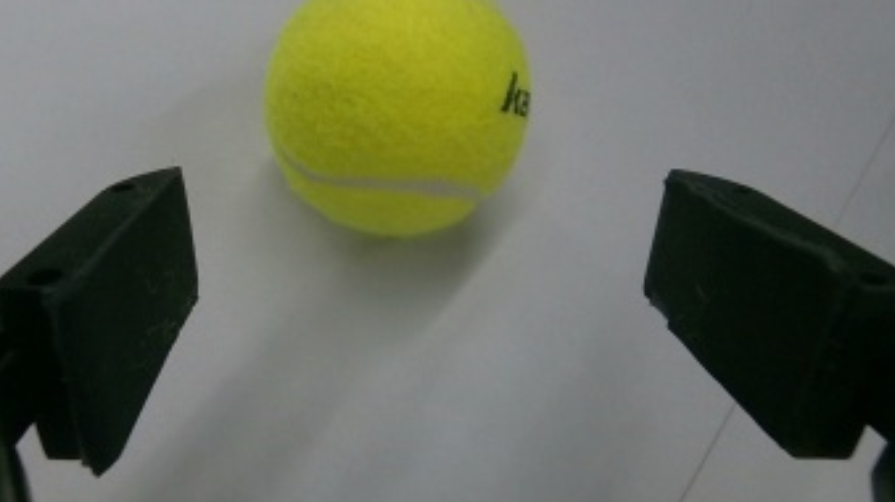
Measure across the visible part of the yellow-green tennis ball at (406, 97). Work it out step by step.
True size ≈ 5.9 cm
Edges: (267, 97), (529, 97)
Size in pixels = 529 - 267 = 262 px
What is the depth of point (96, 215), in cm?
8.3
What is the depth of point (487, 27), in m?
0.123
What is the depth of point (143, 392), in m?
0.084
